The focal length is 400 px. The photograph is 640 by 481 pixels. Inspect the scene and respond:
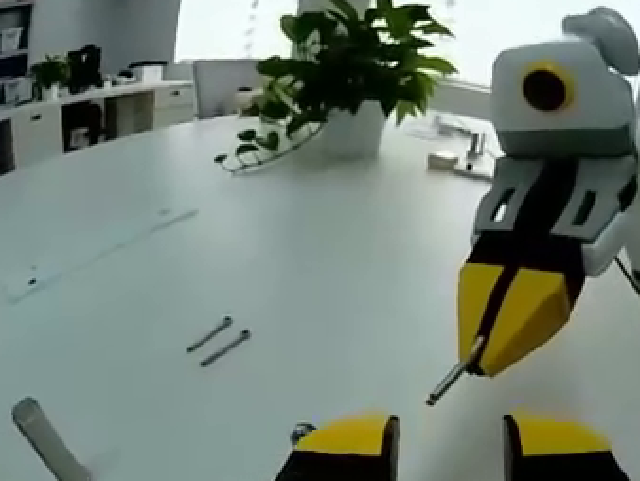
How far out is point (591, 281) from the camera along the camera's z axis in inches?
15.44

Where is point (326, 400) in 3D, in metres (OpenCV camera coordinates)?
(0.000, 0.106, 0.256)

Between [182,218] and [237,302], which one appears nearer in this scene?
[237,302]

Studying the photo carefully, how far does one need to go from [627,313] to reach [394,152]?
0.68 m

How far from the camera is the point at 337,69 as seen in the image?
75.0 cm

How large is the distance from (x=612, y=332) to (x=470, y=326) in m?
0.27

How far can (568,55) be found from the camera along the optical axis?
0.15 meters

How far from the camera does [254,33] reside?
3.12 meters

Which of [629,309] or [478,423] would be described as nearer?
[478,423]

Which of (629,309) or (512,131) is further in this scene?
(629,309)

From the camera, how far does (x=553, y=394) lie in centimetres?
24.2

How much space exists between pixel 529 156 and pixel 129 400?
30.3 cm

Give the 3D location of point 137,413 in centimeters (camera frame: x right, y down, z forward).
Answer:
(-13.2, 11.2, 23.5)

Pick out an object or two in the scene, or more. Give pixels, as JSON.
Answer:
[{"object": "cotter pin", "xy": [447, 385]}]

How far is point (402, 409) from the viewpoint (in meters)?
0.24

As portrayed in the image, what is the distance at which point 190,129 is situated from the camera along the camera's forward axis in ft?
3.59

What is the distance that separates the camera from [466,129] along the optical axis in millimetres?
1262

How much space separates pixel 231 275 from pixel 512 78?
1.033 ft
